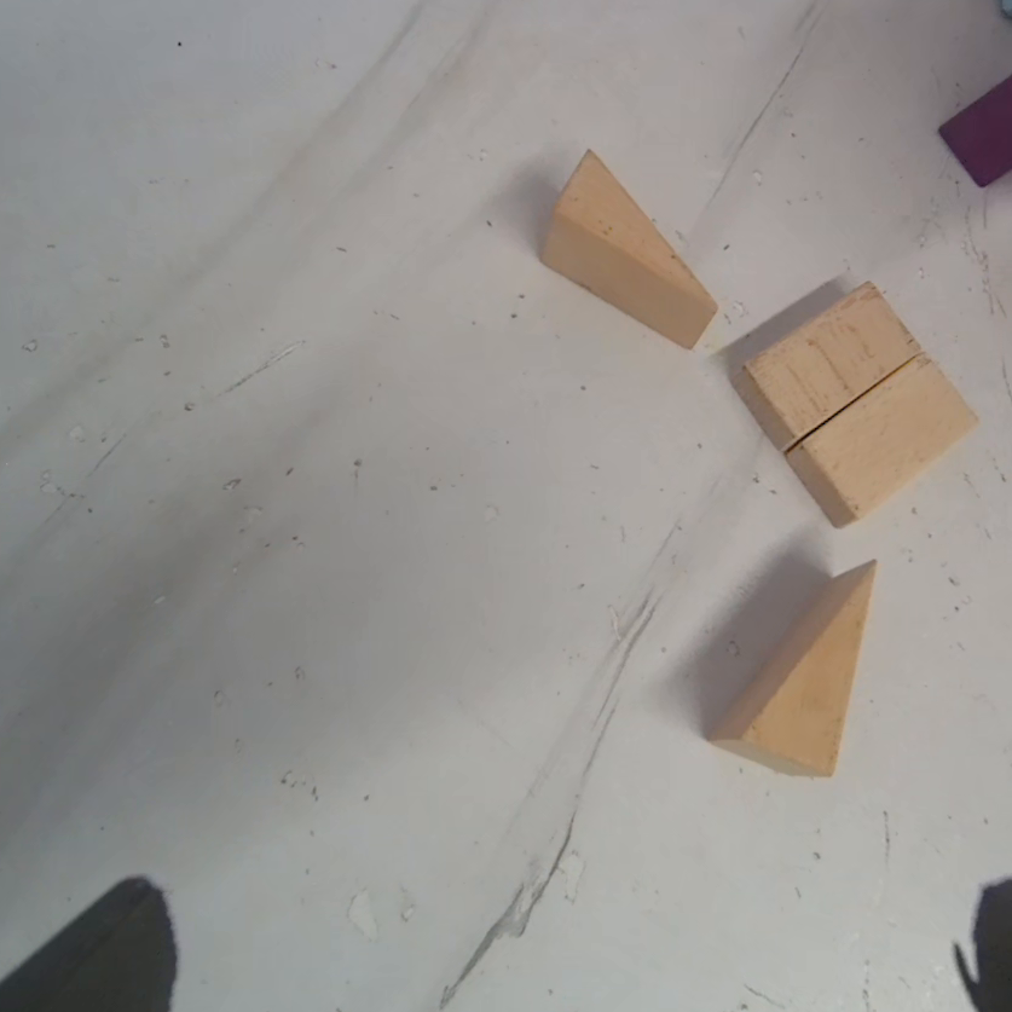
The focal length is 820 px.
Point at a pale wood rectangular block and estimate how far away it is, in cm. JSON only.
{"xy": [822, 368], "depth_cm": 26.9}
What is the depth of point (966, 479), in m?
0.283
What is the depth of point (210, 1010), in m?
0.201
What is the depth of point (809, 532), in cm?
26.6
